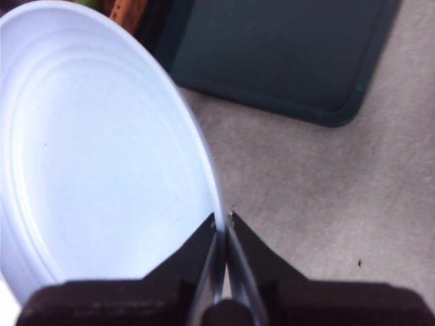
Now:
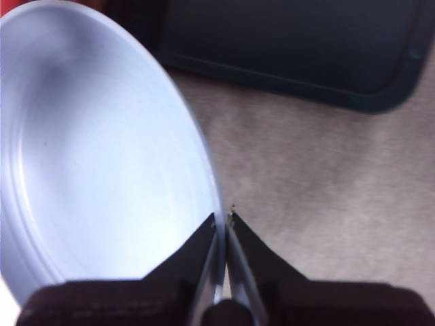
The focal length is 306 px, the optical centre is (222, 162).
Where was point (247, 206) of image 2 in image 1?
[235, 194]
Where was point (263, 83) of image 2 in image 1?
[253, 101]
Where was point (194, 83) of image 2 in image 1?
[199, 98]
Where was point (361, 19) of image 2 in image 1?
[324, 63]
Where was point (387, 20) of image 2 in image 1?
[341, 64]
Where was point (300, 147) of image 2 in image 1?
[278, 149]
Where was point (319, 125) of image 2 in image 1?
[293, 134]
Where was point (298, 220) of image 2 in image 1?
[275, 204]
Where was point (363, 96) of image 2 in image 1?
[325, 114]
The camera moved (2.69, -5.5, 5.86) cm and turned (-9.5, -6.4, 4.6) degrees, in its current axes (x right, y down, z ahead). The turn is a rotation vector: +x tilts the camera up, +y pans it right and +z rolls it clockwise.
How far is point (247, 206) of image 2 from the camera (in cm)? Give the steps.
Same point in image 1: (235, 194)
Lens distortion: small
Corrected for the turn = (235, 194) rotated by (9.5, 6.4, -4.6) degrees = (270, 141)
Disparity in y = 141 - 206 = -65 px
Pixels from centre = 141 - 162 = -21 px
Depth = (focal length * move down - pixels from centre * move ahead) / disparity = (306 * (-5.5) - (-21) * 5.86) / (-65) = (-1683 - (-123.06)) / (-65) = -1559.94 / (-65) = 24.0 cm
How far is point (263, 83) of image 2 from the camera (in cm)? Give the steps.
Same point in image 1: (253, 101)
Lens distortion: small
Corrected for the turn = (253, 101) rotated by (9.5, 6.4, -4.6) degrees = (283, 40)
Disparity in y = 40 - 83 = -43 px
Pixels from centre = 40 - 162 = -122 px
Depth = (focal length * move down - pixels from centre * move ahead) / disparity = (306 * (-5.5) - (-122) * 5.86) / (-43) = (-1683 - (-714.92)) / (-43) = -968.08 / (-43) = 22.5 cm
